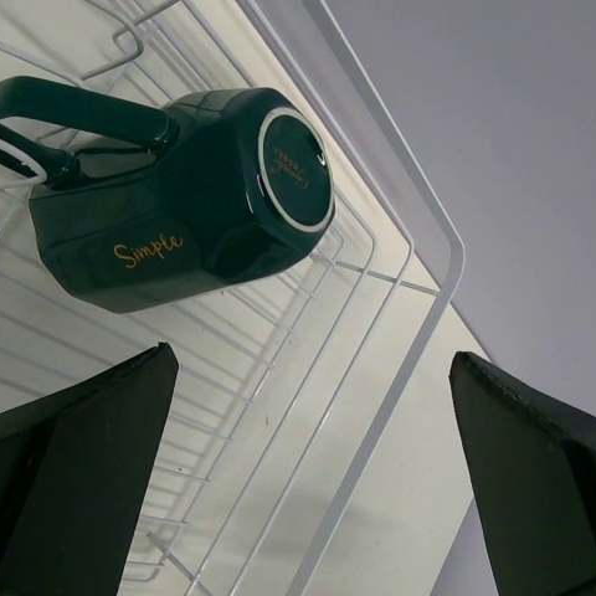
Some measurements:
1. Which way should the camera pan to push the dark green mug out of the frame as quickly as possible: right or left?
right
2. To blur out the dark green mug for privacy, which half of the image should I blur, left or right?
left
